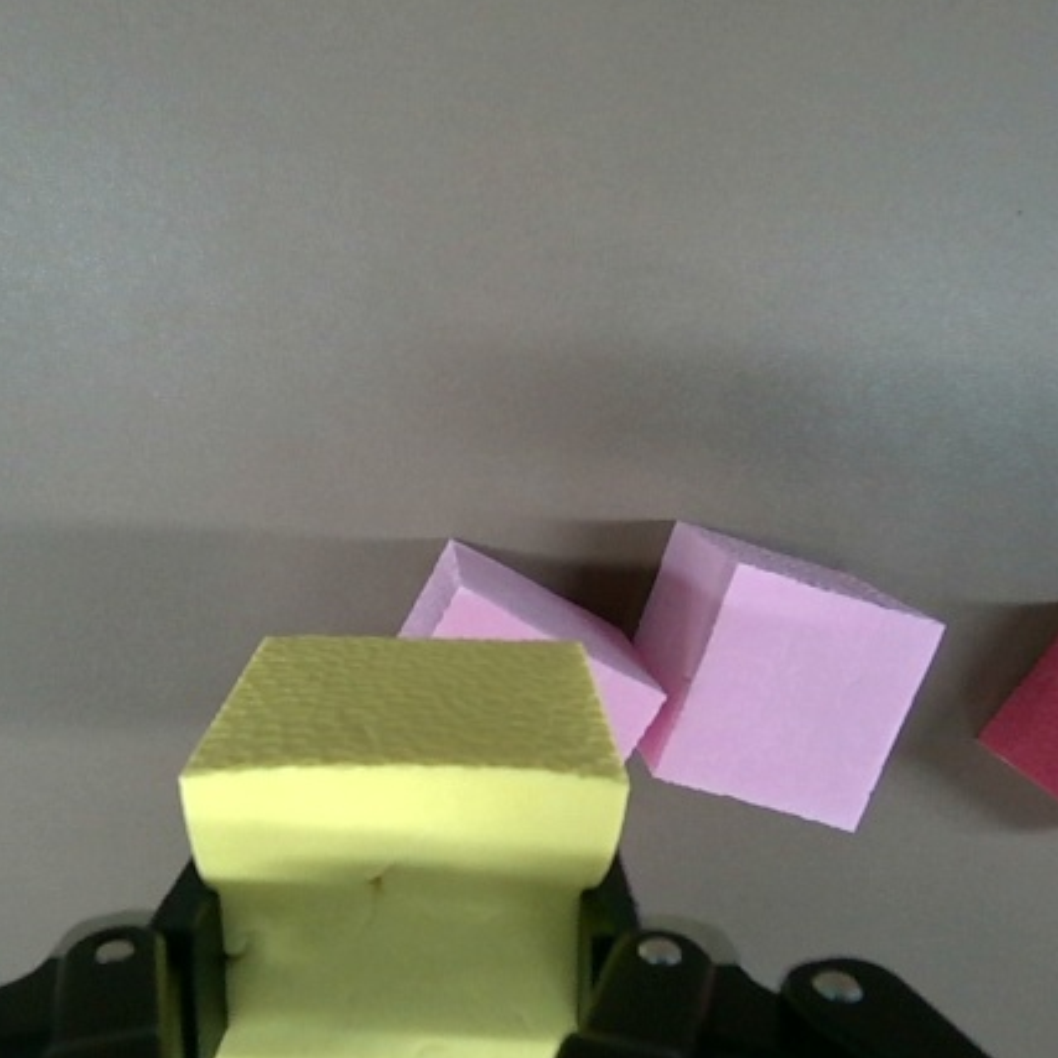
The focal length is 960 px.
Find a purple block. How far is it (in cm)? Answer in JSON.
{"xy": [791, 665], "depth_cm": 25.2}
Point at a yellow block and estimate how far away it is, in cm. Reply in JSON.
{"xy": [405, 801], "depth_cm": 12.8}
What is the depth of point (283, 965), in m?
0.134
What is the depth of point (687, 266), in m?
0.287
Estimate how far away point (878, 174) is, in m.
0.284
